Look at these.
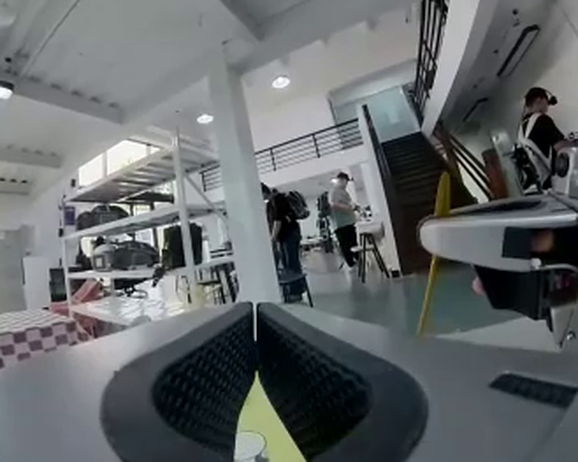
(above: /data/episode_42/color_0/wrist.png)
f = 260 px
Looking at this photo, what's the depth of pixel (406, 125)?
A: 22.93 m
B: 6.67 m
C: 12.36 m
B
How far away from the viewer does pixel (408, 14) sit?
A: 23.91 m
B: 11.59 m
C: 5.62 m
C
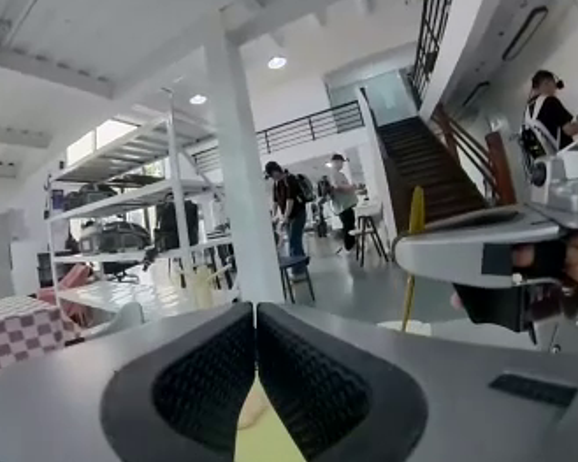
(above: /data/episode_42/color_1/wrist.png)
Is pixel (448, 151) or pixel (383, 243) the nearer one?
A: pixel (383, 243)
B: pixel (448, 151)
A
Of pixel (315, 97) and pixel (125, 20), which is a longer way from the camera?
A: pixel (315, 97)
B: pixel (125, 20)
A
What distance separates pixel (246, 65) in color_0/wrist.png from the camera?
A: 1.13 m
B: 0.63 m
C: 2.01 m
C
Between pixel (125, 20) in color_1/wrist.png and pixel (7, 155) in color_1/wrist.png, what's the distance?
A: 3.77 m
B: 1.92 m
A
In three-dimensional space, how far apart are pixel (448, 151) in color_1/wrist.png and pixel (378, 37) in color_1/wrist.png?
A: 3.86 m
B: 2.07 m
A
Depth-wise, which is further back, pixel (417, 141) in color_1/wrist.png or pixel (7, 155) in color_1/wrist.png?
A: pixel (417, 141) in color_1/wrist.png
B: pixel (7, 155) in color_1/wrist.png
A
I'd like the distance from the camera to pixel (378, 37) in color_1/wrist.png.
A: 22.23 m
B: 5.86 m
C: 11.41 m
B
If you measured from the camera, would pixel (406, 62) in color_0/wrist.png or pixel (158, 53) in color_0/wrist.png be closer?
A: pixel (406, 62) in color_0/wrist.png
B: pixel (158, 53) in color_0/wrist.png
B
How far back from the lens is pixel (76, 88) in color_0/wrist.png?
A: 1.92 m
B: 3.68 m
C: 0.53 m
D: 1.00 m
A
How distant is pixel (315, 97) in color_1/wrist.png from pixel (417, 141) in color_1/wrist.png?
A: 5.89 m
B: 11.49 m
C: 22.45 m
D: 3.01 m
D
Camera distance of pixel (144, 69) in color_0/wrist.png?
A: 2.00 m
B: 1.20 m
A
